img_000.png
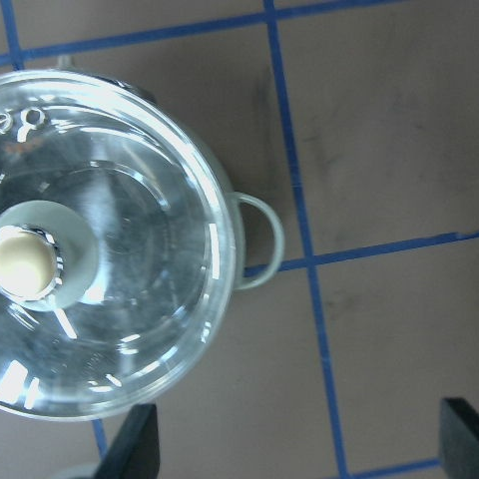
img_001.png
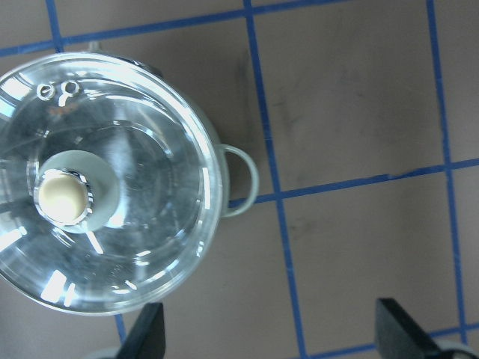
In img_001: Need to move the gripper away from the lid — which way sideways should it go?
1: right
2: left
1
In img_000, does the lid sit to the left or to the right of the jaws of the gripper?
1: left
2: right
1
